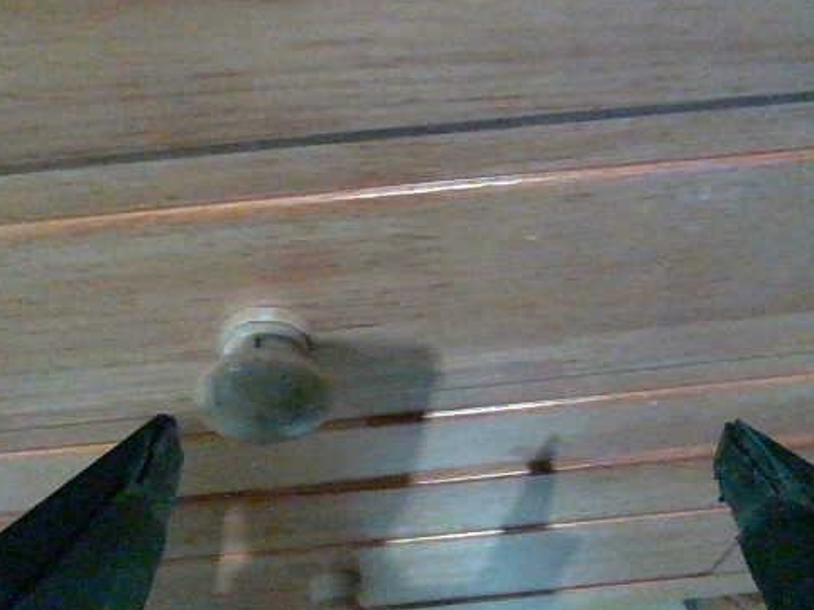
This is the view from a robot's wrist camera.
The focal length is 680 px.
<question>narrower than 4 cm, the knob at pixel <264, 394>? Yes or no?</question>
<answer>Yes.</answer>
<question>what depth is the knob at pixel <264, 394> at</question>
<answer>11.4 cm.</answer>
